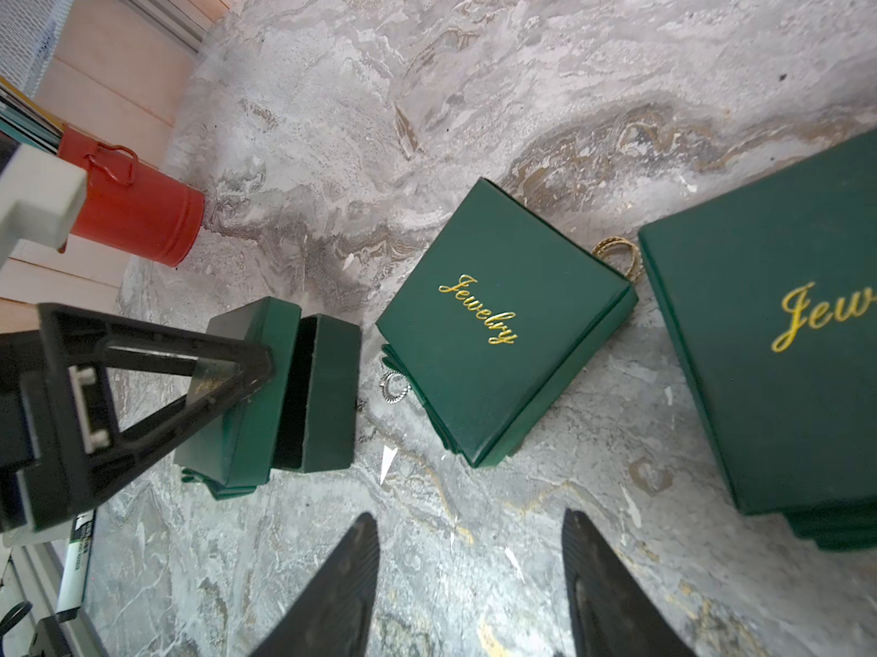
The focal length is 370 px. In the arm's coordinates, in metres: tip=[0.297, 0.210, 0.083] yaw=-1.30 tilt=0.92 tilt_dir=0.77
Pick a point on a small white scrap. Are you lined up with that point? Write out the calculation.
Small white scrap: pixel (388, 458)
Where the gripper would land if lowered straight down: (566, 502)
Offset right in the picture ≈ -0.099 m
Offset up in the picture ≈ 0.014 m
Picture right, in the arm's axes = (cos(yaw), sin(yaw)) = (cos(-1.30), sin(-1.30)) = (0.267, -0.964)
Picture up, in the arm's axes = (-sin(yaw), cos(yaw)) = (0.964, 0.267)
Move = offset right × picture right + offset up × picture up = -0.099 × (0.267, -0.964) + 0.014 × (0.964, 0.267) = (-0.013, 0.099) m
Target = tip + move = (0.297, 0.210) + (-0.013, 0.099) = (0.284, 0.309) m
Distance to move = √((-0.013)² + 0.099²) = 0.100 m
Lined up (within 0.02 m)? 0.100 ≥ 0.02, so no
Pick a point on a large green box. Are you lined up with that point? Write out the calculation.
Large green box: pixel (857, 295)
Where the gripper would land if lowered straight down: (566, 502)
Offset right in the picture ≈ 0.093 m
Offset up in the picture ≈ 0.056 m
Picture right, in the arm's axes = (cos(yaw), sin(yaw)) = (cos(-1.30), sin(-1.30)) = (0.267, -0.964)
Picture up, in the arm's axes = (-sin(yaw), cos(yaw)) = (0.964, 0.267)
Move = offset right × picture right + offset up × picture up = 0.093 × (0.267, -0.964) + 0.056 × (0.964, 0.267) = (0.079, -0.075) m
Target = tip + move = (0.297, 0.210) + (0.079, -0.075) = (0.376, 0.135) m
Distance to move = √(0.079² + (-0.075)²) = 0.109 m
Lined up (within 0.02 m)? 0.109 ≥ 0.02, so no
